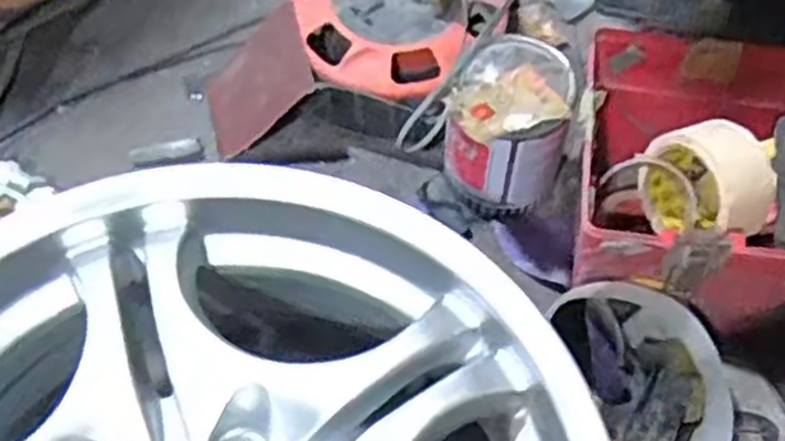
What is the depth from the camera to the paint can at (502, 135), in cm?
74.7
